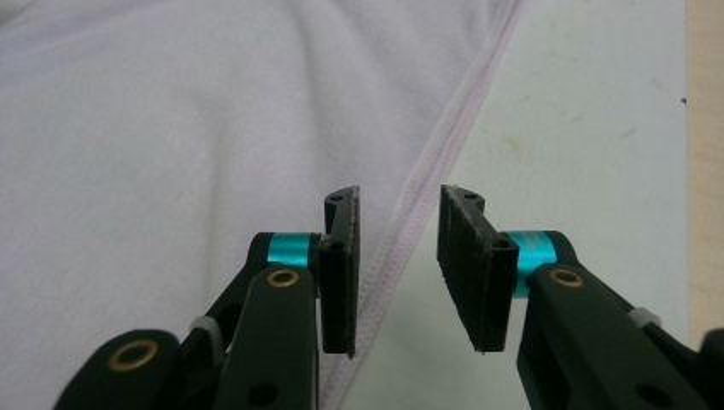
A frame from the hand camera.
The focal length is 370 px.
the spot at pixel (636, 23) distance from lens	21.7 cm
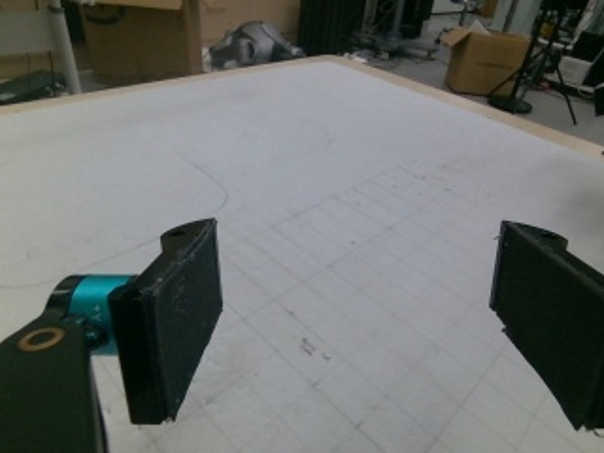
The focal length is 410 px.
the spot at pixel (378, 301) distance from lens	21.5 cm
